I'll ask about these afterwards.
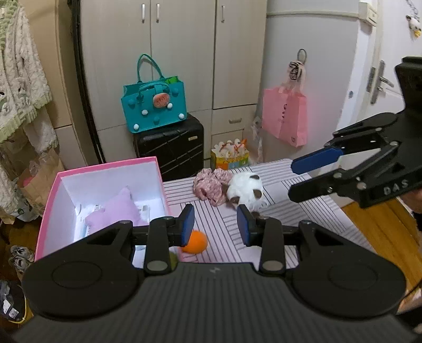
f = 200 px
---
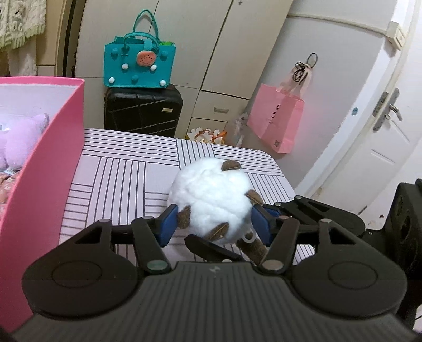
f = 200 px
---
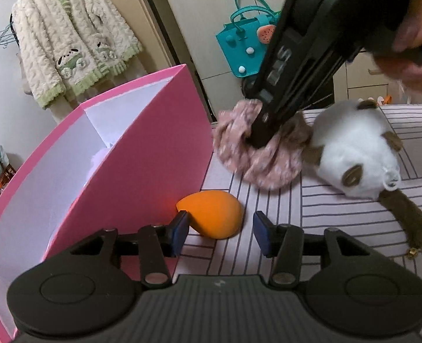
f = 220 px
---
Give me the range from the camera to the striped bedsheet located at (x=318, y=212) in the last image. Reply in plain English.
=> Roughly 16.5 cm.
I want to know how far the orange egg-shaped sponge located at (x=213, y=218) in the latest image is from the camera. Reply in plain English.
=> The orange egg-shaped sponge located at (x=213, y=218) in the latest image sits about 16.4 cm away.
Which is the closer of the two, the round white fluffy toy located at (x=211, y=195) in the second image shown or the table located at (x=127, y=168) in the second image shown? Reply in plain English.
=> The round white fluffy toy, by the look of it.
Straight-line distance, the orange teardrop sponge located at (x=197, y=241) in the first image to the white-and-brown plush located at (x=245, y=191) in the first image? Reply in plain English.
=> Close to 13.2 cm.
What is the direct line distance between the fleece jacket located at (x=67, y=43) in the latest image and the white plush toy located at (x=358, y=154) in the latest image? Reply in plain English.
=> Somewhere around 99.3 cm.
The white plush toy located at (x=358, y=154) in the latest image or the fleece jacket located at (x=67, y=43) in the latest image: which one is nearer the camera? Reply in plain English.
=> It's the white plush toy.
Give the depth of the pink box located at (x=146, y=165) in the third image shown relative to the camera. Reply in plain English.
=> About 15.2 cm from the camera.
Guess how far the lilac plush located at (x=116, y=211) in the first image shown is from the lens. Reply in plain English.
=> About 30.5 cm from the camera.
